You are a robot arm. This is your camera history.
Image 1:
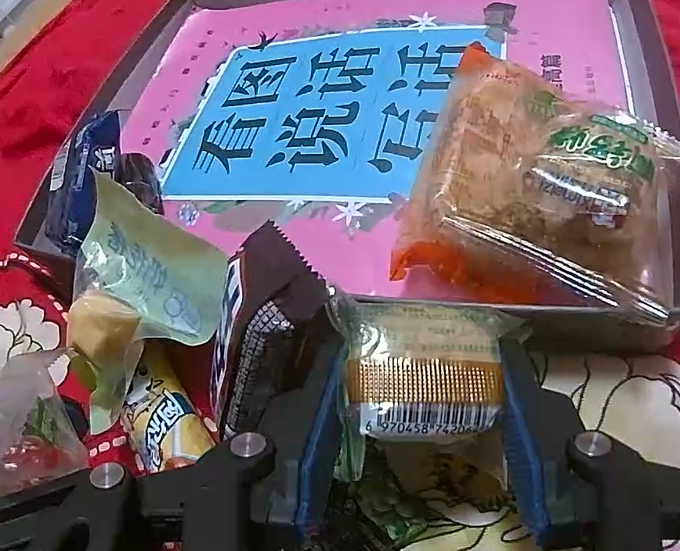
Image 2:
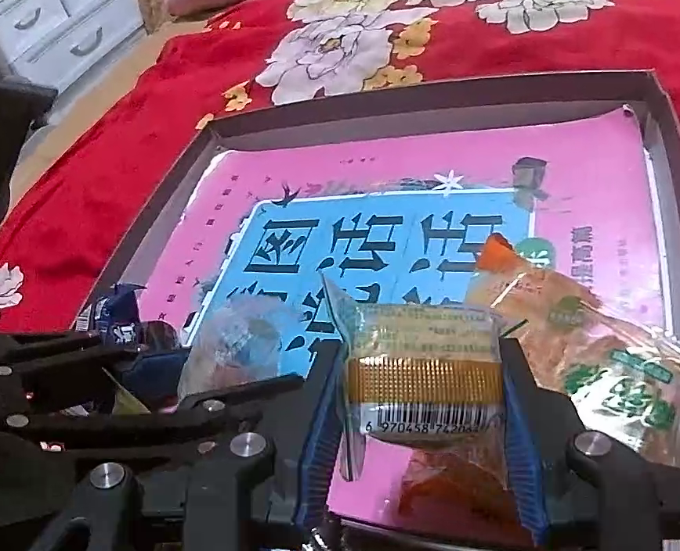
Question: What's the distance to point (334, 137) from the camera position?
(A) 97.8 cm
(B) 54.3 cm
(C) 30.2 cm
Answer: C

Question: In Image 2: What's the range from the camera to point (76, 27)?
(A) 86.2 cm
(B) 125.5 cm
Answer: B

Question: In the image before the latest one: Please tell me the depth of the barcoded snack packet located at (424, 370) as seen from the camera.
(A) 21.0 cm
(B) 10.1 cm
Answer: B

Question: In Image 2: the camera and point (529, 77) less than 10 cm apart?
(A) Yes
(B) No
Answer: B

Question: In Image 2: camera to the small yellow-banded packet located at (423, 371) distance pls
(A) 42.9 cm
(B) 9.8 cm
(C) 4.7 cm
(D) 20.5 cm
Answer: B

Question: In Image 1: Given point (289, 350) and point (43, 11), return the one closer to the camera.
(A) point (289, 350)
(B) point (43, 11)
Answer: A

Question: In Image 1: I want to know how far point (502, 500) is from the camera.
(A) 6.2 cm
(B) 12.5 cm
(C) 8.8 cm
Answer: B

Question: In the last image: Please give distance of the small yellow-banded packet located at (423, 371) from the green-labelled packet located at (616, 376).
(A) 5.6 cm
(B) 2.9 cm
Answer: A

